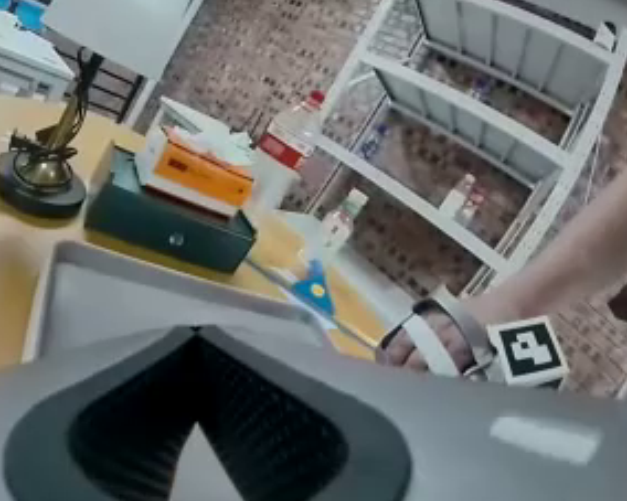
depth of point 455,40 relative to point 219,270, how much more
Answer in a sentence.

The camera's distance to point 455,40 is greater than its distance to point 219,270 by 1.05 m.

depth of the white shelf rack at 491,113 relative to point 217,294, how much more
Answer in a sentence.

The camera's distance to the white shelf rack at 491,113 is greater than its distance to point 217,294 by 0.74 m.

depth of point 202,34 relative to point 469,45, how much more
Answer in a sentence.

The camera's distance to point 202,34 is greater than its distance to point 469,45 by 0.97 m.

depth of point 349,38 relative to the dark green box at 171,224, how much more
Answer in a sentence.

The camera's distance to point 349,38 is greater than its distance to the dark green box at 171,224 by 1.58 m.

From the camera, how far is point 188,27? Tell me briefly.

Point 188,27 appears at a camera distance of 2.55 m.

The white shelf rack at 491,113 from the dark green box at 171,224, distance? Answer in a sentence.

From the white shelf rack at 491,113 to the dark green box at 171,224 it is 1.19 m.

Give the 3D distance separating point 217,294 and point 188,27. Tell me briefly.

The distance from point 217,294 to point 188,27 is 3.21 m.

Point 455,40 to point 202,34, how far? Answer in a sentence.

The direct distance between point 455,40 and point 202,34 works out to 2.17 m.

